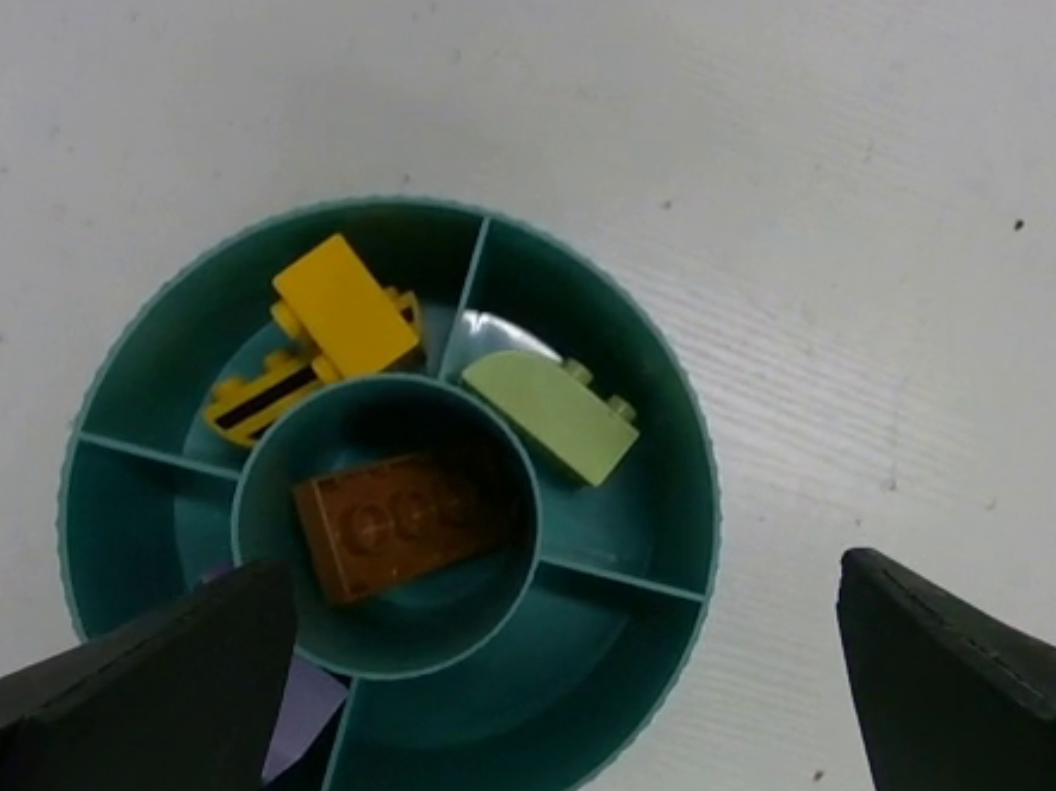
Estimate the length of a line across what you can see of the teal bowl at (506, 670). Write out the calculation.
Actual span: about 14.8 cm
Edges: (175, 281), (625, 743)
Span in pixels = sqrt((625 - 175)^2 + (743 - 281)^2) = 645 px
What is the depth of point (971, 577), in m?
0.33
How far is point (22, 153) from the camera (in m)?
0.29
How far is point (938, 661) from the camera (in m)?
0.11
